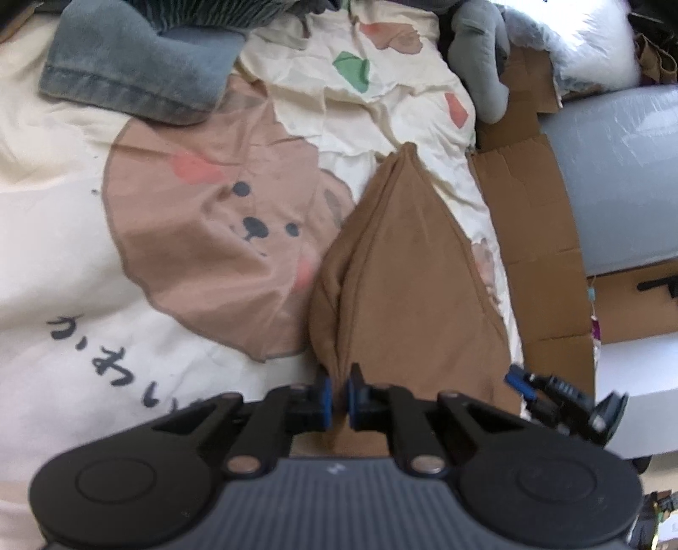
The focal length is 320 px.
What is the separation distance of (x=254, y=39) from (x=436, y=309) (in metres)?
0.320

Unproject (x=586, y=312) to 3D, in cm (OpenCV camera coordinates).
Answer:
(60.0, 4.3, 57.0)

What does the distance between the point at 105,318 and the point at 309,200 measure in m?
0.151

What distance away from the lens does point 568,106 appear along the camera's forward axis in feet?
1.662

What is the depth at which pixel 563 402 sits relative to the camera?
30.4cm

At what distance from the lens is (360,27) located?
0.329m

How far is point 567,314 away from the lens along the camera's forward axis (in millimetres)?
604

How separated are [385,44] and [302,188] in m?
0.360

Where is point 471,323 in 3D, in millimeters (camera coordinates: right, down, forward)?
(176, 38, 377)

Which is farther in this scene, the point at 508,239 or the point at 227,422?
the point at 508,239

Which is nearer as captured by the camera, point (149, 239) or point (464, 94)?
point (149, 239)

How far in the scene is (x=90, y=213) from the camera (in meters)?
0.096

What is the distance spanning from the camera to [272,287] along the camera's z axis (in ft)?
0.564

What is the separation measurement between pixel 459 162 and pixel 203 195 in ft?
1.618

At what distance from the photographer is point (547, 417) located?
1.079 ft

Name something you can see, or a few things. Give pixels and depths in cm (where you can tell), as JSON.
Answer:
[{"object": "cream bedspread", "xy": [64, 212]}, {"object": "brown garment", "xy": [403, 262], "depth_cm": 28.4}]

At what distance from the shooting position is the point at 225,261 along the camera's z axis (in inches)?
6.14

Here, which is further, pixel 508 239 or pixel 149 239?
pixel 508 239
